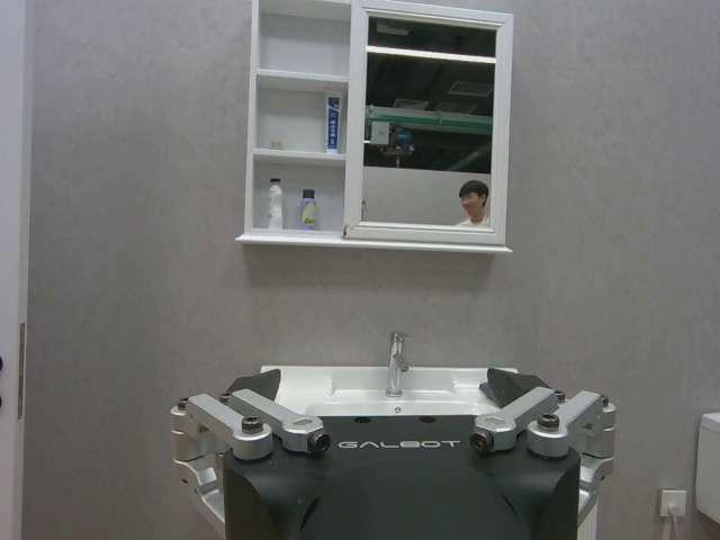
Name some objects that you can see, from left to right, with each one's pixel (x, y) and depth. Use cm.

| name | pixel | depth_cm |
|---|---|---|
| white bottle | [276, 217] | 124.9 |
| purple bottle | [308, 205] | 125.9 |
| white sink | [315, 390] | 128.2 |
| white mirror cabinet | [374, 124] | 125.6 |
| chrome faucet | [397, 365] | 129.2 |
| white power plug | [673, 502] | 147.4 |

